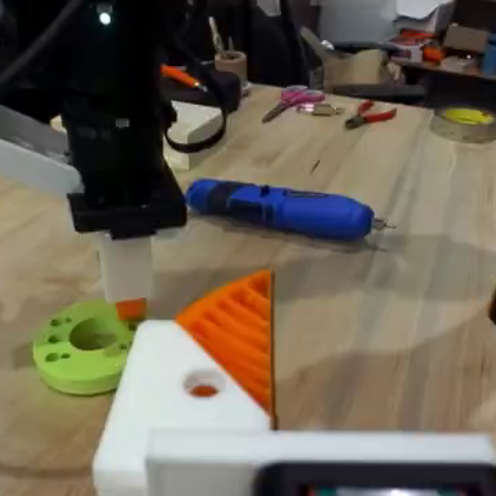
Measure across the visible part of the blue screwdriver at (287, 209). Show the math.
Real size ≈ 4.7 cm
Edges: (284, 232), (290, 188)
Size in the image = √((290 − 284)² + (232 − 188)²) = 44 px
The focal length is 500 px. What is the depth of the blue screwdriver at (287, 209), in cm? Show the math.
Depth = focal length × real size / size in the image = 500 × 4.7 / 44 = 53.4 cm
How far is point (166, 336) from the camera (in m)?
0.150
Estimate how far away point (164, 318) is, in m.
0.422
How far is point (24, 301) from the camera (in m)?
0.437
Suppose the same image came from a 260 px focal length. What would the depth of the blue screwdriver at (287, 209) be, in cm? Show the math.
Depth = focal length × real size / size in the image = 260 × 4.7 / 44 = 27.8 cm
